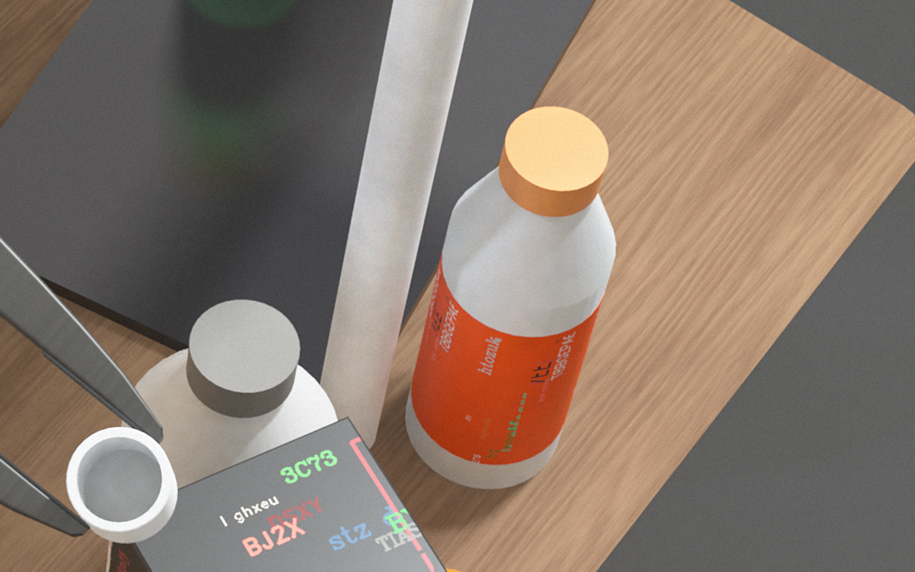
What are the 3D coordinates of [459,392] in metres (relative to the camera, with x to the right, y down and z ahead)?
(0.001, 0.033, 1.021)

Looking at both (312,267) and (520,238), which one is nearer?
(520,238)

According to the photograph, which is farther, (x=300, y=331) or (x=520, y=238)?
(x=300, y=331)

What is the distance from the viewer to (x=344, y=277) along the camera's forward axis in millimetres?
988

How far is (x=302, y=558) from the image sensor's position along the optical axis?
0.817 metres

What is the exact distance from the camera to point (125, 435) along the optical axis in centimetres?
70.1

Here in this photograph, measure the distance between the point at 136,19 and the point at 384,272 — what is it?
20.8cm

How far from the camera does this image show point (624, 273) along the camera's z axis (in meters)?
1.115

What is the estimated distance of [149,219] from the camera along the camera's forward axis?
1.094 meters

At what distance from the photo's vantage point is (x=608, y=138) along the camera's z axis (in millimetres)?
1147

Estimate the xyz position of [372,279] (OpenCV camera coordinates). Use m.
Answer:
(-0.025, -0.002, 0.977)

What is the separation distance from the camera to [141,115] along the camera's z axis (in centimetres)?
111.7

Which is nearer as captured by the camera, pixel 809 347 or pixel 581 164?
pixel 581 164

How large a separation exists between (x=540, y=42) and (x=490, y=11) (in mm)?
21

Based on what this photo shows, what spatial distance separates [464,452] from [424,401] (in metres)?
0.021

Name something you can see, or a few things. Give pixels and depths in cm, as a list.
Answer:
- cap (121, 485): 72.3 cm

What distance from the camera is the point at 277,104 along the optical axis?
1127 mm

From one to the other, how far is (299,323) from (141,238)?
60 mm
